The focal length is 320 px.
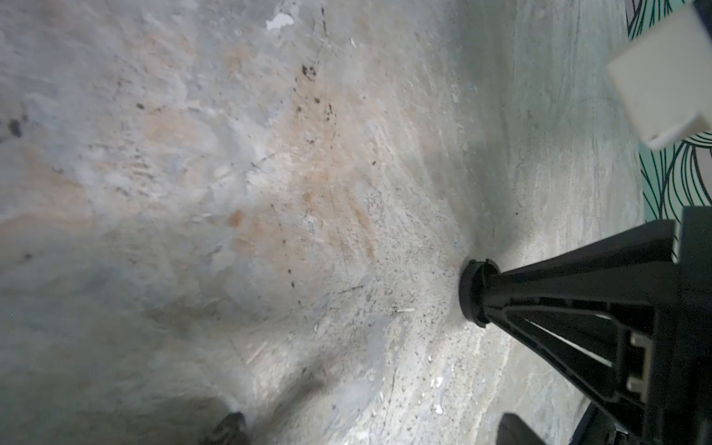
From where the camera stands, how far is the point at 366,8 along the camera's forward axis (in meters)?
0.14

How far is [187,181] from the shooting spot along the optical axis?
0.10 metres

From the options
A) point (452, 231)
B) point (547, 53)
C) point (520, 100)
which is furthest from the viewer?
point (547, 53)

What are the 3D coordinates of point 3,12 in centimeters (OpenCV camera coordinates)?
(-7.8, -4.3, 7.8)

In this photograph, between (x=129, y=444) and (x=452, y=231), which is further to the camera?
(x=452, y=231)

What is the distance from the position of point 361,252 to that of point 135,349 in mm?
80

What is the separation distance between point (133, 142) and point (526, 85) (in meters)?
0.26

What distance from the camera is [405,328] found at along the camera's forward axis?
145 millimetres

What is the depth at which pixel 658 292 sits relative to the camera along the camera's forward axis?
10.0 cm

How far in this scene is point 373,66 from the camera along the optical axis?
145mm

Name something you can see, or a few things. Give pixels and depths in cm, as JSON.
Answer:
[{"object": "small black round plug", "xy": [473, 293], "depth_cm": 17.0}]

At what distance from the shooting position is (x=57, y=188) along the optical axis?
7.9 centimetres

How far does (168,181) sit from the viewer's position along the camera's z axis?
9.3 cm

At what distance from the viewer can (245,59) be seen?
11.0 centimetres

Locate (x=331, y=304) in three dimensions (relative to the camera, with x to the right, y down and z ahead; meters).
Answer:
(-0.009, 0.030, 0.122)

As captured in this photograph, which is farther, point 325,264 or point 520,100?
point 520,100

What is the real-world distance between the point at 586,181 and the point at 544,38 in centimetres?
13.9

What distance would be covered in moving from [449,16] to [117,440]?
222 mm
